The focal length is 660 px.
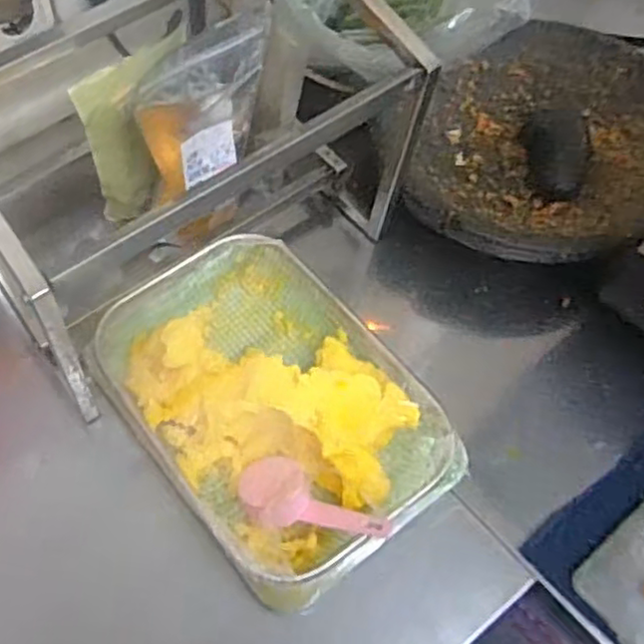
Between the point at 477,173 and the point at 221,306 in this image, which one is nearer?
the point at 221,306

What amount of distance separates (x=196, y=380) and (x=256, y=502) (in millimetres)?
125

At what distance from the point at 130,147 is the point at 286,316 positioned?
0.722ft

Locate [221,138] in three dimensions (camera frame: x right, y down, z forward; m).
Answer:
(-0.103, -0.172, 0.616)

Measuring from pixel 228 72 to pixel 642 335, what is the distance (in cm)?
44.1

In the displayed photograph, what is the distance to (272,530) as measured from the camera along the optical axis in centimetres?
50.5

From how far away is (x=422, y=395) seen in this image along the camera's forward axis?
579 millimetres

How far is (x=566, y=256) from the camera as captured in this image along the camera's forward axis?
0.68 m

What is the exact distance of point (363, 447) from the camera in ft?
1.85

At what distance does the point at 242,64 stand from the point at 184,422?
1.055ft

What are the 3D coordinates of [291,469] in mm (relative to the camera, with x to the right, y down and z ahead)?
(-32, 114, 515)

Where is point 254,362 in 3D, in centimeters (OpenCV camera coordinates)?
(-6.8, 3.6, 57.7)

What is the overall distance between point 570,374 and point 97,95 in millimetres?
526

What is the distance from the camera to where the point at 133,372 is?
0.59 m

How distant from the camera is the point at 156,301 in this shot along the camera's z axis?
639mm

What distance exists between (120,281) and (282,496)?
307 mm

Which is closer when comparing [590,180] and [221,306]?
[221,306]

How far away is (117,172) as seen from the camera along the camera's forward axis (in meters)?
0.60

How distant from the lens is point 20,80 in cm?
69.4

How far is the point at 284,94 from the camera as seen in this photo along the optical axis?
625 mm
